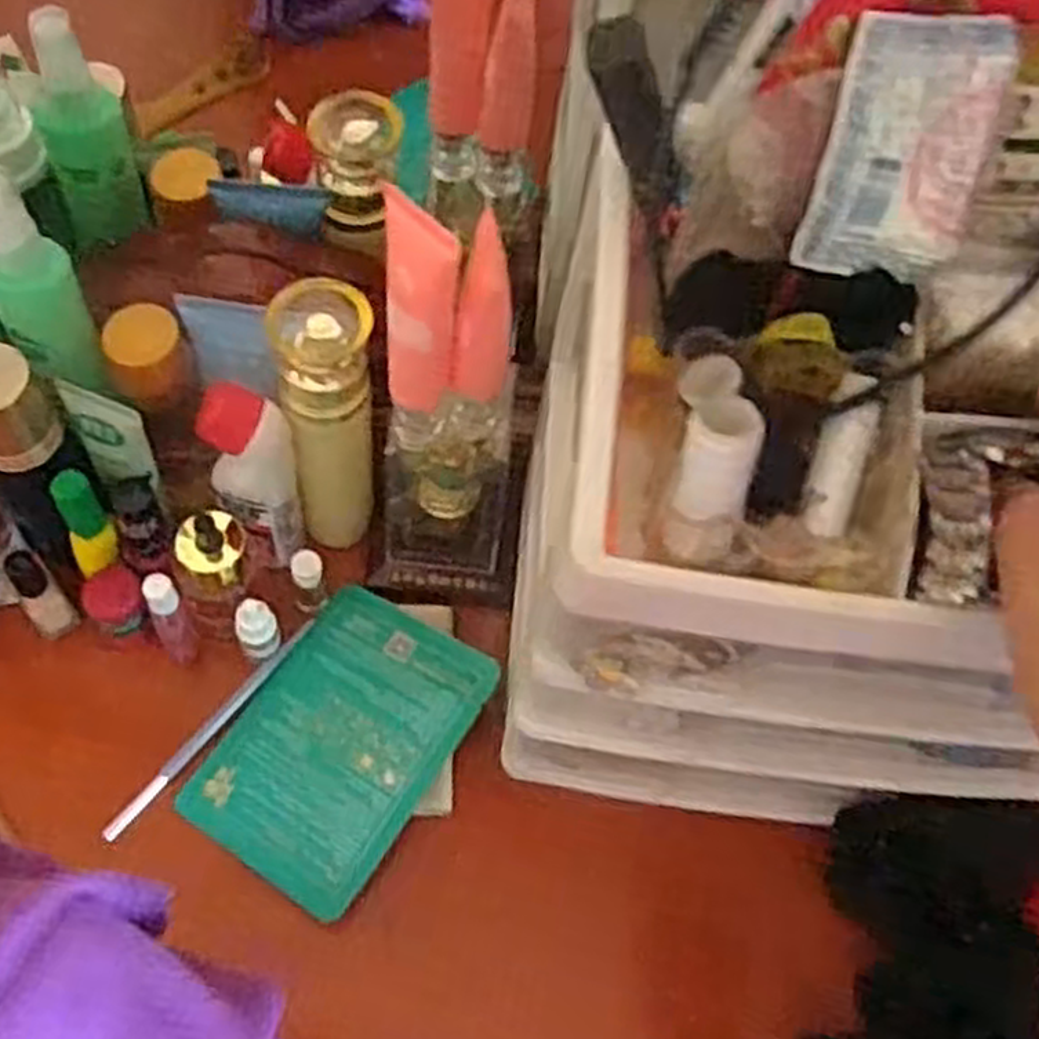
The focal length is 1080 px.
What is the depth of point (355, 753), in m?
0.526
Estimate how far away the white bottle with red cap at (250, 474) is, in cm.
52.7
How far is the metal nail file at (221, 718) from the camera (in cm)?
54.4
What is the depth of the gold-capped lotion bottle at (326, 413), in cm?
52.7
